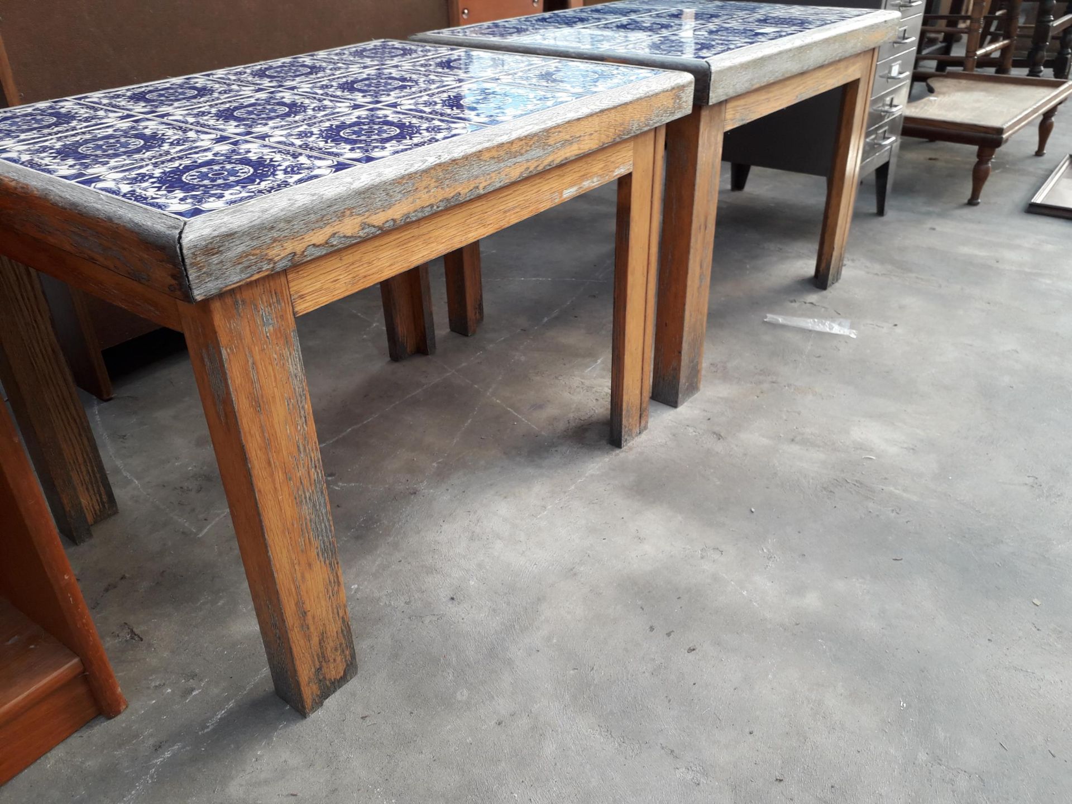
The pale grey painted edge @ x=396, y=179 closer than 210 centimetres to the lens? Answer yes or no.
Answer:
Yes
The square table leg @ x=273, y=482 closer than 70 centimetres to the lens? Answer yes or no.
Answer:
No
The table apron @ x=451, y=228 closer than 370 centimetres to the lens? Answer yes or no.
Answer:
Yes
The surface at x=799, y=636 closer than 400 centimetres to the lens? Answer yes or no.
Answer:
Yes
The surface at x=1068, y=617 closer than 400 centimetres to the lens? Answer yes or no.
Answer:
Yes
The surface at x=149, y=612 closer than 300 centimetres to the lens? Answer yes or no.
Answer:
Yes
